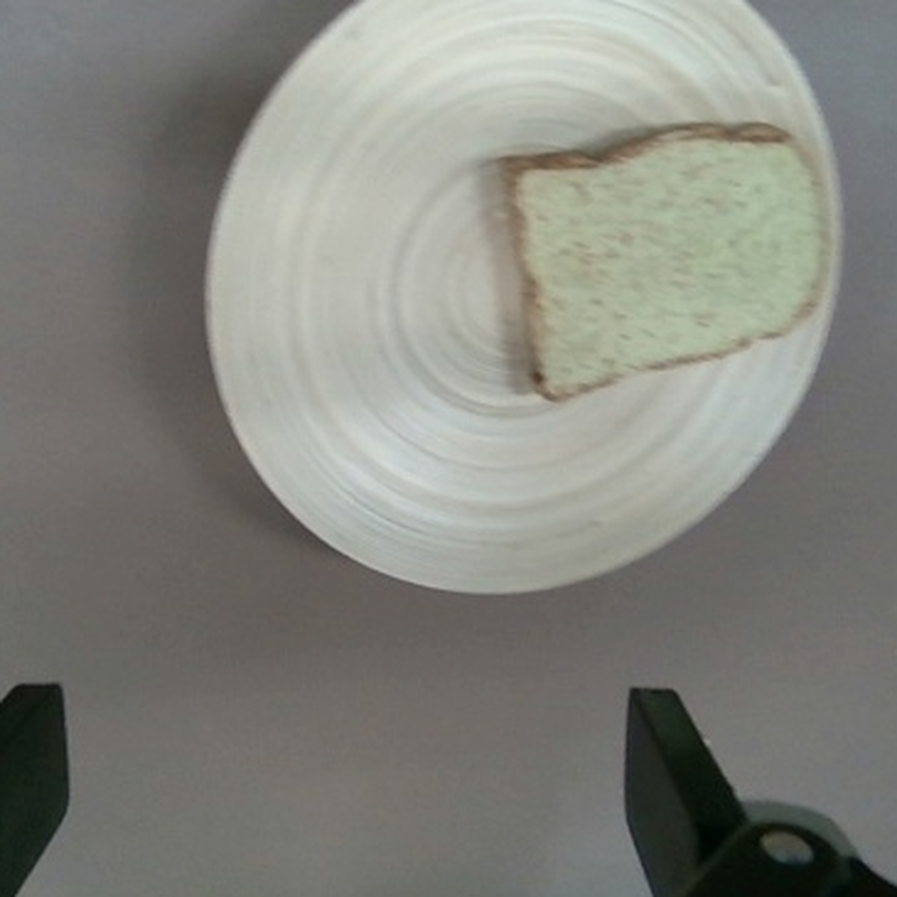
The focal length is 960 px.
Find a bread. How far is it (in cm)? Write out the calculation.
Location: (674, 249)
Edge pixels: (523, 280), (830, 224)
Apparent span = √((830 - 523)² + (280 - 224)²) = 312 px
True span ≈ 14.3 cm
Distance from the camera = focal length × true span / apparent span = 960 × 14.3 / 312 = 44.0 cm
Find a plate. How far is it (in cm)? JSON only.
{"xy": [367, 342], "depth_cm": 44.6}
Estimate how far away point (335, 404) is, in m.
0.44
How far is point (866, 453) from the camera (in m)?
0.56
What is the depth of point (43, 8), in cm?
38.0
